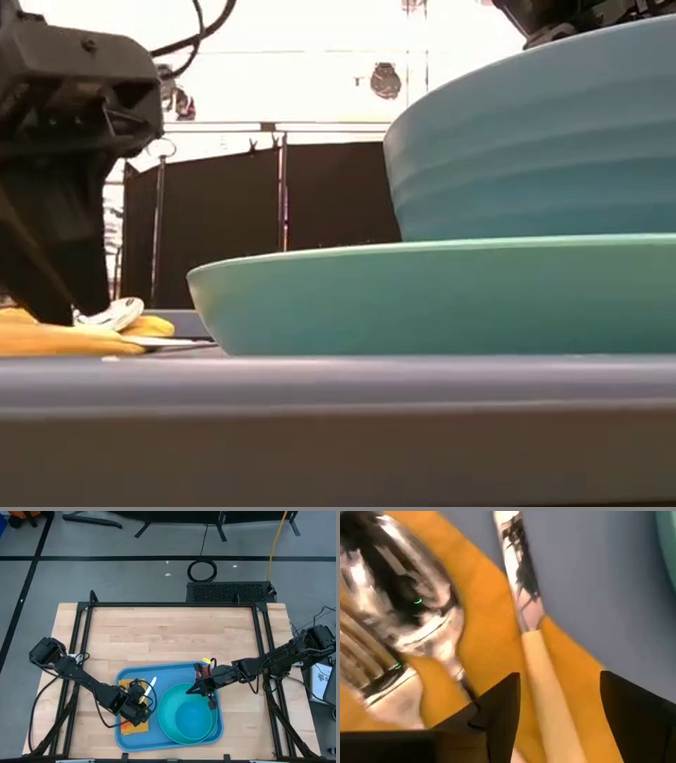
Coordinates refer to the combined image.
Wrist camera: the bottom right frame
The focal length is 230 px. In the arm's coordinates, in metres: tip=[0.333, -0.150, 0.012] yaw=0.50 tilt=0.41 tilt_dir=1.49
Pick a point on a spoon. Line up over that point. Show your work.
Spoon: at (394, 588)
Where the gripper would land: (557, 678)
Gap right in the image ≈ -0.071 m
Gap up in the image ≈ 0.041 m
Image right, in the arm's axes = (cos(yaw), sin(yaw)) = (cos(0.50), sin(0.50)) = (0.878, 0.479)
Image up, in the arm's axes = (-sin(yaw), cos(yaw)) = (-0.479, 0.878)
Move = gap right × image right + gap up × image up = -0.071 × (0.878, 0.479) + 0.041 × (-0.479, 0.878) = (-0.082, 0.002) m
New position = tip + move = (0.333, -0.150) + (-0.082, 0.002) = (0.251, -0.148) m
Distance to move = √((-0.082)² + 0.002²) = 0.082 m
Lined up before moving (within 0.02 m)? 0.082 ≥ 0.02, so no
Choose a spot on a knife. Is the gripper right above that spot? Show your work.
Knife: at (529, 631)
Where the gripper would land: (557, 678)
Gap right in the image ≈ -0.013 m
Gap up in the image ≈ 0.023 m
Image right, in the arm's axes = (cos(yaw), sin(yaw)) = (cos(0.50), sin(0.50)) = (0.878, 0.479)
Image up, in the arm's axes = (-sin(yaw), cos(yaw)) = (-0.479, 0.878)
Move = gap right × image right + gap up × image up = -0.013 × (0.878, 0.479) + 0.023 × (-0.479, 0.878) = (-0.022, 0.014) m
New position = tip + move = (0.333, -0.150) + (-0.022, 0.014) = (0.311, -0.136) m
Distance to move = √((-0.022)² + 0.014²) = 0.026 m
Lined up (within 0.02 m)? 0.026 ≥ 0.02, so no
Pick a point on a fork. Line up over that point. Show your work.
Fork: at (353, 651)
Where the gripper would land: (557, 678)
Gap right in the image ≈ -0.086 m
Gap up in the image ≈ 0.015 m
Image right, in the arm's axes = (cos(yaw), sin(yaw)) = (cos(0.50), sin(0.50)) = (0.878, 0.479)
Image up, in the arm's axes = (-sin(yaw), cos(yaw)) = (-0.479, 0.878)
Move = gap right × image right + gap up × image up = -0.086 × (0.878, 0.479) + 0.015 × (-0.479, 0.878) = (-0.083, -0.028) m
New position = tip + move = (0.333, -0.150) + (-0.083, -0.028) = (0.250, -0.178) m
Distance to move = √((-0.083)² + (-0.028)²) = 0.088 m
Lined up before moving (within 0.02 m)? 0.088 ≥ 0.02, so no
